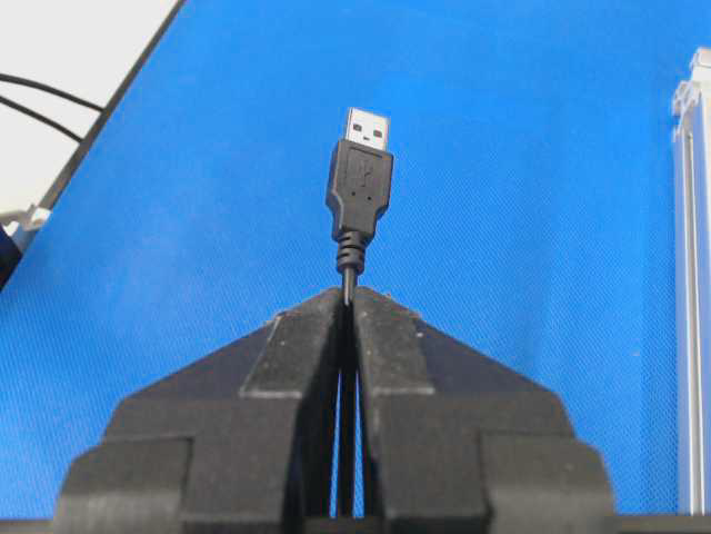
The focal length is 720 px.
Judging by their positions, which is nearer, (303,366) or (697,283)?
(303,366)

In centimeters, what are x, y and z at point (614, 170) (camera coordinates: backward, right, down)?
(-28.6, 10.5, -4.2)

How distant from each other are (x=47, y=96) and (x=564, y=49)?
0.229 m

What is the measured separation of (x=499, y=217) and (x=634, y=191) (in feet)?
0.180

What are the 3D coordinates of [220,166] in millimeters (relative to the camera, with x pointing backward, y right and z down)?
(-289, -52, -44)

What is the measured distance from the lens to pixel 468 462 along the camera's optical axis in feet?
0.232

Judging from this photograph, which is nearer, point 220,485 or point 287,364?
point 220,485

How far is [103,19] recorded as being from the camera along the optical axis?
1.120ft

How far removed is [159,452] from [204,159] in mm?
233

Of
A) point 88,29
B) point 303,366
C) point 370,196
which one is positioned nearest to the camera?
point 303,366

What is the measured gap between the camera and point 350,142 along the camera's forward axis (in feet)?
0.556

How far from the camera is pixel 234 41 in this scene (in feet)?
1.073

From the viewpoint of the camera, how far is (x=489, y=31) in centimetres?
33.0

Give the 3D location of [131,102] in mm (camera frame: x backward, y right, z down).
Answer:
(-307, -93, -74)

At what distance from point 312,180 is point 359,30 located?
9.0 centimetres

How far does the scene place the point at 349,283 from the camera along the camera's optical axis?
0.527 ft

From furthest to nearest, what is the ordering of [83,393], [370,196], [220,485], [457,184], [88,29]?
[88,29] → [457,184] → [83,393] → [370,196] → [220,485]

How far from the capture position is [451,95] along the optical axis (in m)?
0.310

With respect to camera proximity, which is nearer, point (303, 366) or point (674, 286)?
point (303, 366)

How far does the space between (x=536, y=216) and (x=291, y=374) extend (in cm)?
20.3

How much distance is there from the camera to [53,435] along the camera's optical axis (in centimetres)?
23.0

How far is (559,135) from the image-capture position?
29.7 cm

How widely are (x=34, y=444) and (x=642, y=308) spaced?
0.685ft
